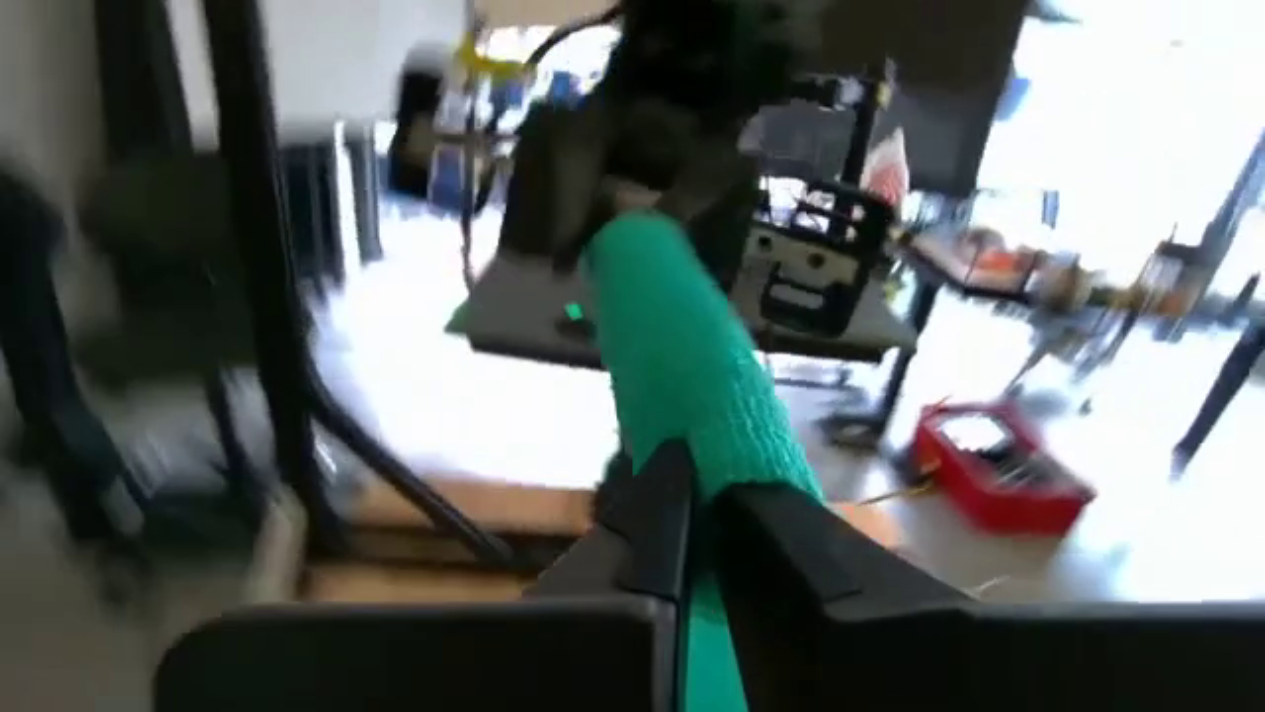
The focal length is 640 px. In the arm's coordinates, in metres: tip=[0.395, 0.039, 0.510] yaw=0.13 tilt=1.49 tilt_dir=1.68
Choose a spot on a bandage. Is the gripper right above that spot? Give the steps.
Bandage: at (680, 376)
Spot straight below the gripper: (706, 467)
Error right in the picture ≈ -0.007 m
Error up in the picture ≈ 0.006 m
Picture right, in the arm's axes = (cos(yaw), sin(yaw)) = (cos(0.13), sin(0.13)) = (0.992, 0.130)
Picture up, in the arm's axes = (-sin(yaw), cos(yaw)) = (-0.130, 0.992)
Move = error right × picture right + error up × picture up = -0.007 × (0.992, 0.130) + 0.006 × (-0.130, 0.992) = (-0.008, 0.005) m
Target = tip + move = (0.395, 0.039) + (-0.008, 0.005) = (0.387, 0.044) m
Distance to move = √((-0.008)² + 0.005²) = 0.009 m
Lined up (within 0.02 m)? 0.009 < 0.02, so yes
